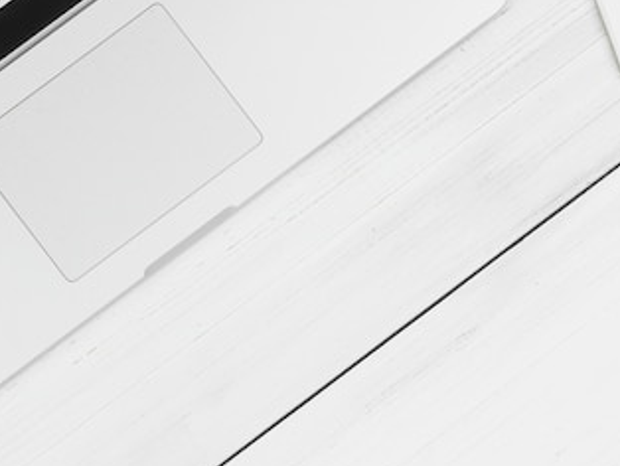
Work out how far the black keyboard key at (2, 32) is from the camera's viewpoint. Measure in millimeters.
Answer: 855 millimeters
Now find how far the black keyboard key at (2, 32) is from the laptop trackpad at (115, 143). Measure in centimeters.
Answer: 6.8 centimeters
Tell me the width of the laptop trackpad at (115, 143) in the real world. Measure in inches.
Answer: 4.1 inches
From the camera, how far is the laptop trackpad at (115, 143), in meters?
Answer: 0.864 meters
